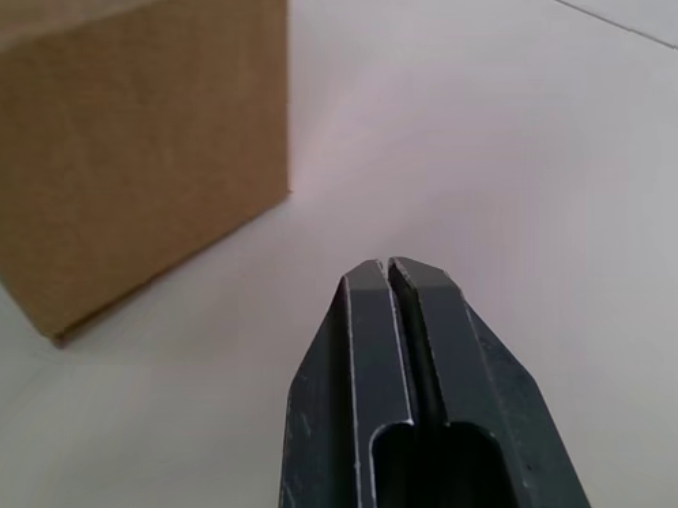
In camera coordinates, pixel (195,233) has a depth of 12.8 cm.
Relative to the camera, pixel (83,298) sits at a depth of 11.6 cm.
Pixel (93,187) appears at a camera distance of 9.8 cm.
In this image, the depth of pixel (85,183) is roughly 9.6 cm.
